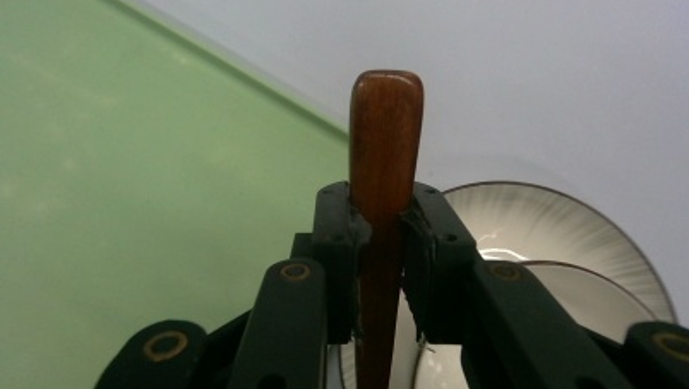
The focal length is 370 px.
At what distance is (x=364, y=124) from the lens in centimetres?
8.3

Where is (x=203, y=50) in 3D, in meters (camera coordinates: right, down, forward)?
(-0.092, -0.094, 0.241)

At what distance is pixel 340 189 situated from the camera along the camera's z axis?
9.9cm

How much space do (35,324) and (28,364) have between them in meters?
0.023

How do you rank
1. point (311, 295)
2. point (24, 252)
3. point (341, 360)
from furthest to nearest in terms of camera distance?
point (24, 252) → point (341, 360) → point (311, 295)

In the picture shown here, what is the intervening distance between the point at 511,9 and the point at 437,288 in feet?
0.815

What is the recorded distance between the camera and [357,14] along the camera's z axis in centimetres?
25.3

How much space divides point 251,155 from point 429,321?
0.616ft

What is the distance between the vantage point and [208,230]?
0.235 m

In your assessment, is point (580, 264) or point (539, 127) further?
point (539, 127)

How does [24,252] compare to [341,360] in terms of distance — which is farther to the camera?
[24,252]

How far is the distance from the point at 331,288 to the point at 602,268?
0.658 feet

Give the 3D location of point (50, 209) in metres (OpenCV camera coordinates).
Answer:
(-0.189, 0.010, 0.237)

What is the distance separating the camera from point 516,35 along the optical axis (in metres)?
0.250

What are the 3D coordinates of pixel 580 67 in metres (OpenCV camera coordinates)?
(0.158, -0.085, 0.247)

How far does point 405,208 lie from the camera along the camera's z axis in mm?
89

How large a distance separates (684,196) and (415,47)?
0.198 m

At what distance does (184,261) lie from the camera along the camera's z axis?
233 mm

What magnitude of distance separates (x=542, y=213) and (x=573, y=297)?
0.053 m

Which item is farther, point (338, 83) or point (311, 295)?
point (338, 83)

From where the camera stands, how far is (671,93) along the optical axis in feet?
0.803

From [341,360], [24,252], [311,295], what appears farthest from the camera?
[24,252]

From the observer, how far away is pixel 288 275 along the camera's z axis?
6.9cm
